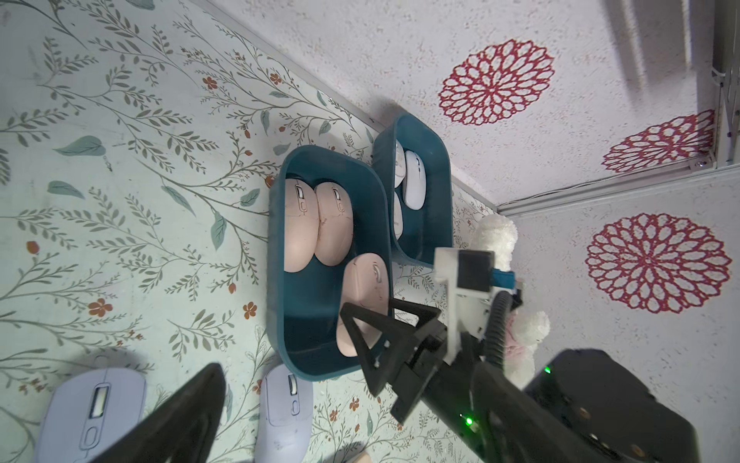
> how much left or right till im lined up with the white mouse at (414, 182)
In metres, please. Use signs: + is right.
+0.122
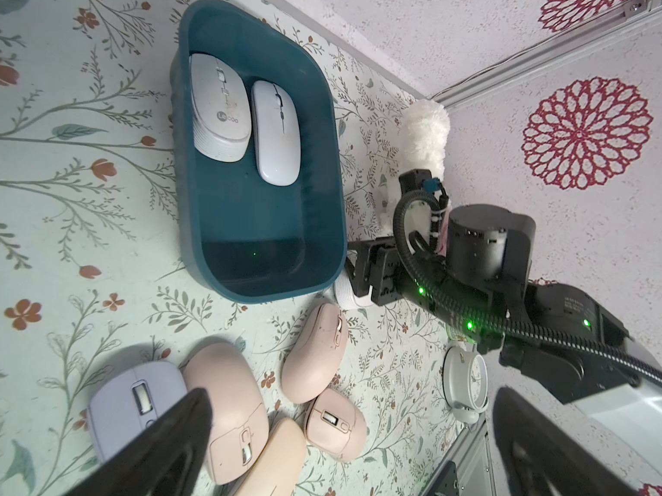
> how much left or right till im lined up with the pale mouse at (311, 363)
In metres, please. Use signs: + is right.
-0.048
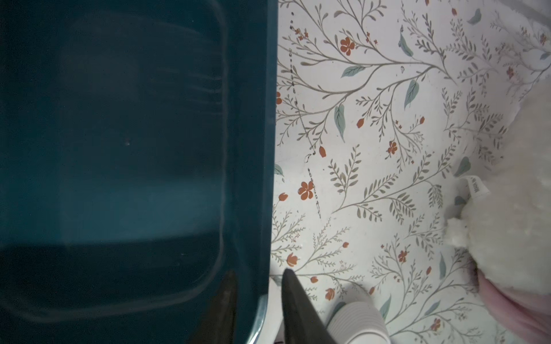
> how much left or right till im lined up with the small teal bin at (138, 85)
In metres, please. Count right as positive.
-0.082
